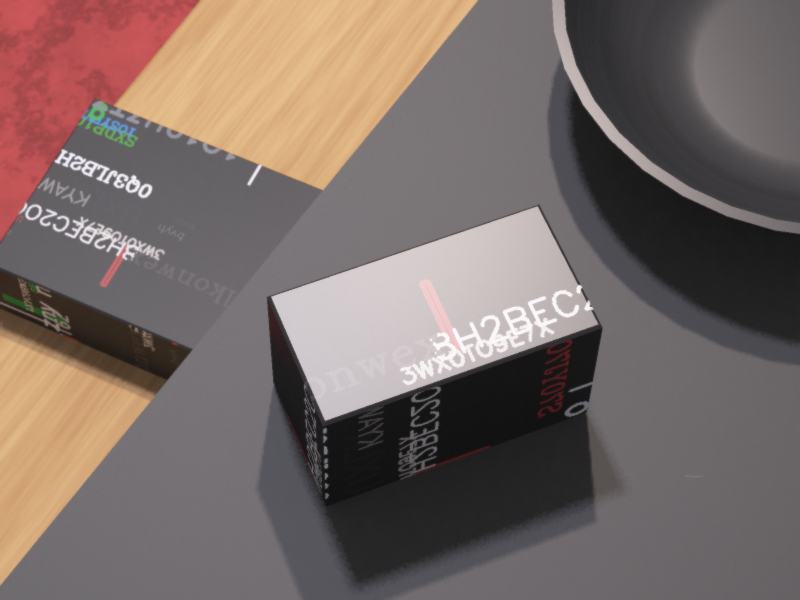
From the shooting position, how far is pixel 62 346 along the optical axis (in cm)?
93.3

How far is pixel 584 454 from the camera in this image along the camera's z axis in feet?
1.731

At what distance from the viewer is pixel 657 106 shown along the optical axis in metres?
0.570

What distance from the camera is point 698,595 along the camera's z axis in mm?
510

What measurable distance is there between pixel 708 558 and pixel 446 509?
61 millimetres

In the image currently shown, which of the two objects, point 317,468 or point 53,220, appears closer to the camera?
point 317,468

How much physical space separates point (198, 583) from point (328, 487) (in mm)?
37

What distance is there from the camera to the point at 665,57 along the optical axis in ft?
1.906

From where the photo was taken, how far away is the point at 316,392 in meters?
0.487

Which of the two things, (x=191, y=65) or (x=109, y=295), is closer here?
(x=109, y=295)

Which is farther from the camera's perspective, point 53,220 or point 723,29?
point 53,220

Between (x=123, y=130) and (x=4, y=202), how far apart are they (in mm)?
1049

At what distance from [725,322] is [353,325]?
10.3 centimetres

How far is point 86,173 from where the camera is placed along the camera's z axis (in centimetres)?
93.2

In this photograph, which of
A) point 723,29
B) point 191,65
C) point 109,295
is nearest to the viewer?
point 723,29

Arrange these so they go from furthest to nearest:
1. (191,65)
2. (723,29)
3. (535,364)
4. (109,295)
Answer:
(191,65) > (109,295) > (723,29) > (535,364)

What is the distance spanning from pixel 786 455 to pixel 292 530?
117 millimetres

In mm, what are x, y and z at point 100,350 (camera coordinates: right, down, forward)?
(-124, 21, 930)

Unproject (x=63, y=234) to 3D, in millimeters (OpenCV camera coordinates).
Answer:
(-137, -27, 917)

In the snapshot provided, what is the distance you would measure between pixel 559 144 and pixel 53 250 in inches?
15.24

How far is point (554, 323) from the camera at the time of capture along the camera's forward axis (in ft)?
1.629

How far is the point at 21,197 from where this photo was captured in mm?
1969

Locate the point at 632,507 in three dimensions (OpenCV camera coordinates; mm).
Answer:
(54, 48, 521)
